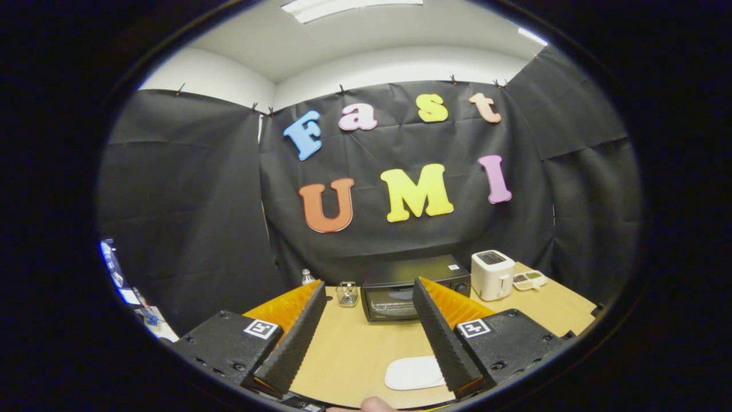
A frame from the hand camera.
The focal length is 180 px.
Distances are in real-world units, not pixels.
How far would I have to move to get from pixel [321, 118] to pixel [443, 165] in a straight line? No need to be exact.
Measured point to point, pixel [321, 118] and pixel [443, 165] are 810 mm apart.

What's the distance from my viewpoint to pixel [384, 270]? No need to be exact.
The z-distance from the camera to pixel [384, 270] is 635 mm.

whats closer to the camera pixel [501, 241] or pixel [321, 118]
Of pixel [321, 118] and pixel [501, 241], the one nearer the lens is pixel [501, 241].

